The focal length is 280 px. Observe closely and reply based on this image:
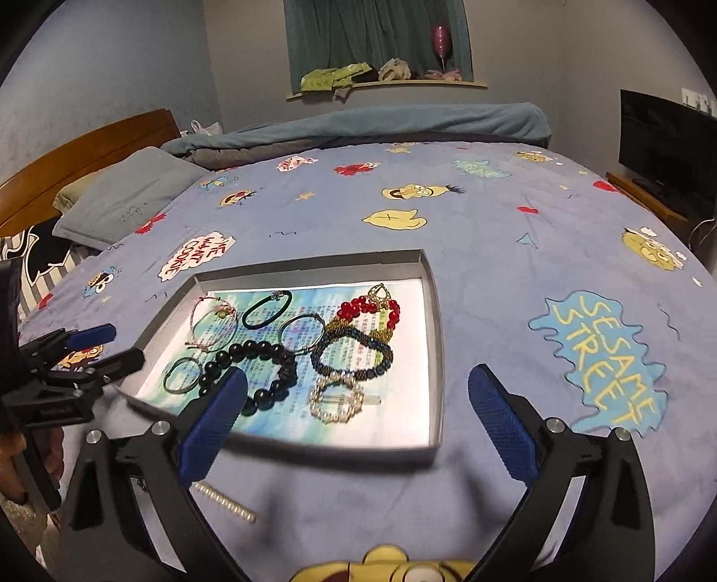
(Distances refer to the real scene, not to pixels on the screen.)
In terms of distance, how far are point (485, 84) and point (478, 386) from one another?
7.961 feet

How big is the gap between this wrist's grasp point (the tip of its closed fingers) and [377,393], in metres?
0.07

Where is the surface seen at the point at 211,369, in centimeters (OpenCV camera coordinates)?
(-12.9, 6.8, 21.7)

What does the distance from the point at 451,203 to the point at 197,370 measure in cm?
44.3

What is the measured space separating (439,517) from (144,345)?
0.32 meters

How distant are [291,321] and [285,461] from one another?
0.14m

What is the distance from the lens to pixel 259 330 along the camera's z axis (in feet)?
0.86

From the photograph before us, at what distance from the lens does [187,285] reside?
0.31 m

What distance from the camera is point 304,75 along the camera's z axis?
1730 millimetres

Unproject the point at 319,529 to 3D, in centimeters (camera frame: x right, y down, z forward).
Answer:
(-2.0, 13.6, 11.4)

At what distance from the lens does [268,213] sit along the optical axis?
53.9cm

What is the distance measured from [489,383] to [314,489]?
12.2cm

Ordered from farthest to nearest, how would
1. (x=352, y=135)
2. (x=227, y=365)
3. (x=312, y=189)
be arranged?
(x=352, y=135), (x=312, y=189), (x=227, y=365)

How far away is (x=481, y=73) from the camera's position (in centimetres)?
147.5

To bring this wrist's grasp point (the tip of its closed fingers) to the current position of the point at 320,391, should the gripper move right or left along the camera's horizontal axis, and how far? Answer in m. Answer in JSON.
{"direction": "left", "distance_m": 0.027}

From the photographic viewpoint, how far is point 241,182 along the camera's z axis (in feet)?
2.68

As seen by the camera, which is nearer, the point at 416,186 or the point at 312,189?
the point at 416,186

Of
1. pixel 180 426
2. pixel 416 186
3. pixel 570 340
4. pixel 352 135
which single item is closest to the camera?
pixel 180 426

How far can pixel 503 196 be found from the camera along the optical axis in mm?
435

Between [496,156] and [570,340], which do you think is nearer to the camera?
[570,340]

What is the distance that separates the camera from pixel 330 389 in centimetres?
19.8

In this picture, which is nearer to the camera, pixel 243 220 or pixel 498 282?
pixel 498 282

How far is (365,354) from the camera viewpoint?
0.715ft

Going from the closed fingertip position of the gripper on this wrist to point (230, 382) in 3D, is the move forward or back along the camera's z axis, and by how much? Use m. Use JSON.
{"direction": "back", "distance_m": 0.036}

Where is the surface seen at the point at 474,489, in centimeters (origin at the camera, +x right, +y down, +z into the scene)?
(6.8, 11.1, 11.6)

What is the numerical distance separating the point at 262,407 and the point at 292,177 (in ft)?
2.31

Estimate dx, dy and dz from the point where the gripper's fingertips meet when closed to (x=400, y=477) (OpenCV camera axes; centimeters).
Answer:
(2.6, 7.1, 0.4)
